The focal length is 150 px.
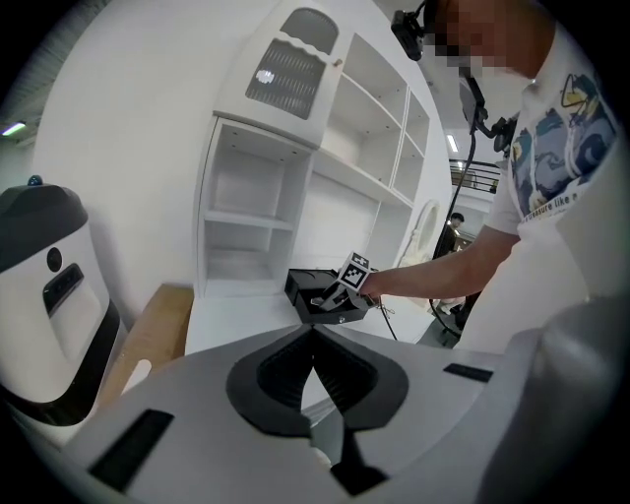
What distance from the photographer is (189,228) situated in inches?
18.30

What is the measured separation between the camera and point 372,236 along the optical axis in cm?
99.9

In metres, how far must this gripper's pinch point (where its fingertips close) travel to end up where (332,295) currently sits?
0.328

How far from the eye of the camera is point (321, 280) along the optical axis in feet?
1.908

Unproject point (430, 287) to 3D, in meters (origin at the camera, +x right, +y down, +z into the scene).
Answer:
(0.274, 0.083, 0.288)

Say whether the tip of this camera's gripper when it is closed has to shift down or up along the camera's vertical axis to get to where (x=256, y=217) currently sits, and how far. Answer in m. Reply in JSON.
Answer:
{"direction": "up", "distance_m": 0.166}

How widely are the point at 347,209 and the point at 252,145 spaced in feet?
1.968

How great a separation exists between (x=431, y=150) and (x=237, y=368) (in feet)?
6.374

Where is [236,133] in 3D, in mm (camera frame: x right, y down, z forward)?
(-203, -320, 311)

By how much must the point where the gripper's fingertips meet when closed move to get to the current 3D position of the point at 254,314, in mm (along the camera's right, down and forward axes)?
(-177, 128, 289)

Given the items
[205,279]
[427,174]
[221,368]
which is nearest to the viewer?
[221,368]

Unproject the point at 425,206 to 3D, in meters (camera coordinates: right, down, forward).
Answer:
(1.205, -0.492, 1.324)

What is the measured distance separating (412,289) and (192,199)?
2.464 ft

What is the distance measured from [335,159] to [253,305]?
20.95 inches

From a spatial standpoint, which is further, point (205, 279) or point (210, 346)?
point (205, 279)

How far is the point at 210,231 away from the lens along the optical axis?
0.462 meters

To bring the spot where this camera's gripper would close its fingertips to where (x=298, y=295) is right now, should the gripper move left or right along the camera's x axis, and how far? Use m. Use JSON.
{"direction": "left", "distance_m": 0.052}

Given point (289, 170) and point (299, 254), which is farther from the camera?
point (299, 254)

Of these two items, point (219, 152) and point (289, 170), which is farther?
point (289, 170)

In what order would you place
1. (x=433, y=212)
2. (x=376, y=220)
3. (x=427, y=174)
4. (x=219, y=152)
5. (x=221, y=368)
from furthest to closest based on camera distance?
1. (x=433, y=212)
2. (x=427, y=174)
3. (x=376, y=220)
4. (x=219, y=152)
5. (x=221, y=368)

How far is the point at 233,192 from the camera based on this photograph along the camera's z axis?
52.5 cm

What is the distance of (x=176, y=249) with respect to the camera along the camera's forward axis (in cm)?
46.7

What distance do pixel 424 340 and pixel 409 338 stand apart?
1.671 metres

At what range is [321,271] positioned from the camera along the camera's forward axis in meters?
0.661

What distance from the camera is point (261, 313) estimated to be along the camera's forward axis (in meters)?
0.410

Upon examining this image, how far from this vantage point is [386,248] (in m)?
0.910

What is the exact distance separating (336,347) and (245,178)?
2.075ft
